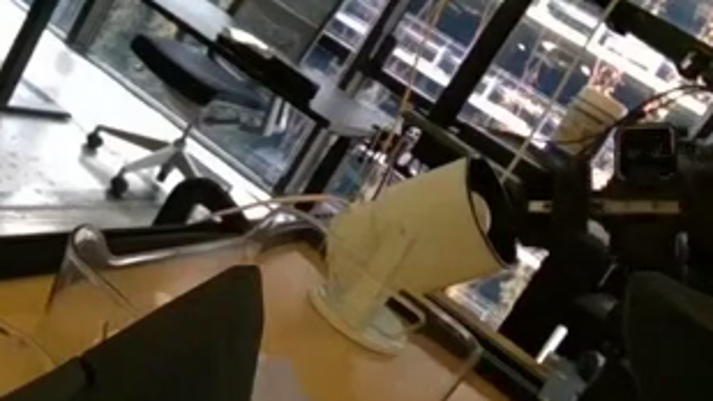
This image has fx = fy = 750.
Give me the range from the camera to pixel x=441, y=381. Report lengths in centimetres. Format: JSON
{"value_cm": 71.1}

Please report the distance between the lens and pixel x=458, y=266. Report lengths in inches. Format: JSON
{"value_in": 25.6}

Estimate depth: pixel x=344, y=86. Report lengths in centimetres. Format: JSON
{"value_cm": 371.2}

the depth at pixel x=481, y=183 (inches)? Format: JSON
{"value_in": 27.5}

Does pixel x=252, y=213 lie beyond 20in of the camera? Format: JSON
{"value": true}

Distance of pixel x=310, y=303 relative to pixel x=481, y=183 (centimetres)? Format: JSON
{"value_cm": 19.5}

